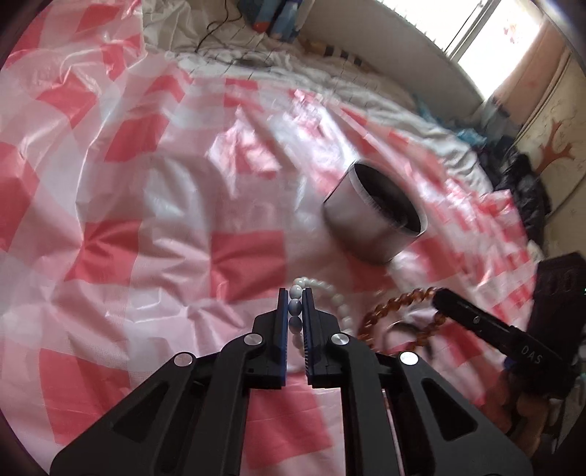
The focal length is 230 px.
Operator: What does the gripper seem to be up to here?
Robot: It seems to be picking up a string of pale beads.
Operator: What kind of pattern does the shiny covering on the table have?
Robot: Red, pink and white checks
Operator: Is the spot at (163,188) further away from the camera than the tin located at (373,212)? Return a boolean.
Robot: False
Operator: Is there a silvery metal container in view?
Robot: Yes, a silvery metal container is in view.
